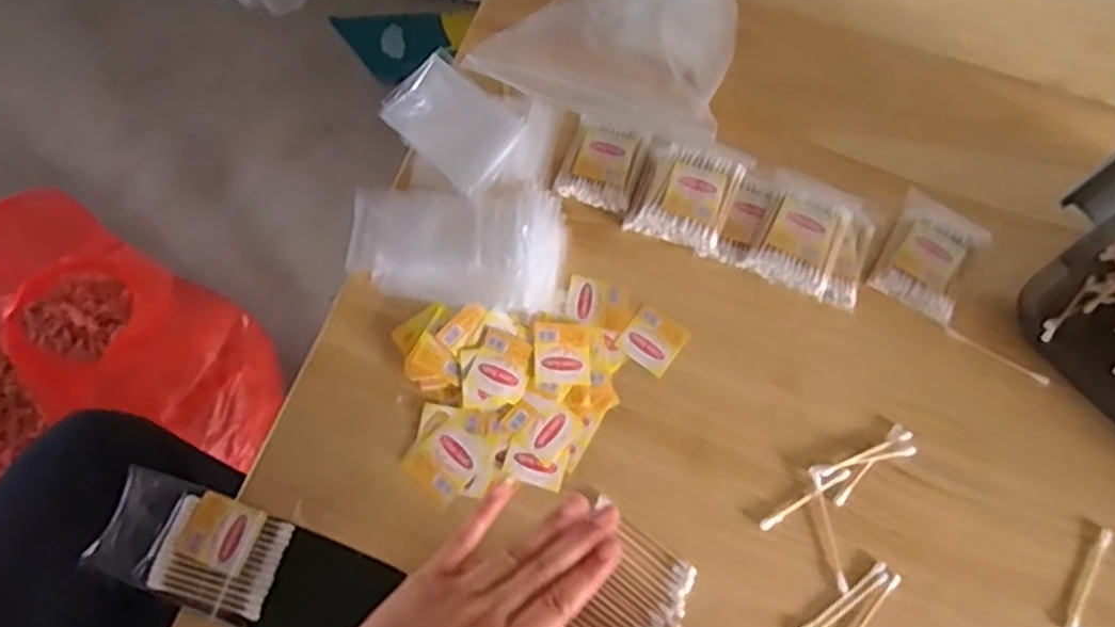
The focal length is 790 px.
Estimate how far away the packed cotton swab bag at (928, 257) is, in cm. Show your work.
Edges: (953, 210), (907, 308)
True size ~ 7.9 cm
Apparent size = sqrt((953 - 907)**2 + (308 - 210)**2) = 108 px
Depth = focal length * true size / apparent size = 790 * 7.9 / 108 = 57.8 cm
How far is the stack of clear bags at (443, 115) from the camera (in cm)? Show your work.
Edges: (400, 84), (499, 174)
True size ~ 10.2 cm
Apparent size = sqrt((499 - 400)**2 + (174 - 84)**2) = 134 px
Depth = focal length * true size / apparent size = 790 * 10.2 / 134 = 60.1 cm
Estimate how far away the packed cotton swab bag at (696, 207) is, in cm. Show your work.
Edges: (729, 149), (689, 249)
True size ~ 8.0 cm
Apparent size = sqrt((729 - 689)**2 + (249 - 149)**2) = 108 px
Depth = focal length * true size / apparent size = 790 * 8.0 / 108 = 58.5 cm
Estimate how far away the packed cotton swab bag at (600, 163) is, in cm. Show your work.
Edges: (614, 129), (588, 205)
True size ~ 6.2 cm
Apparent size = sqrt((614 - 588)**2 + (205 - 129)**2) = 80 px
Depth = focal length * true size / apparent size = 790 * 6.2 / 80 = 61.2 cm
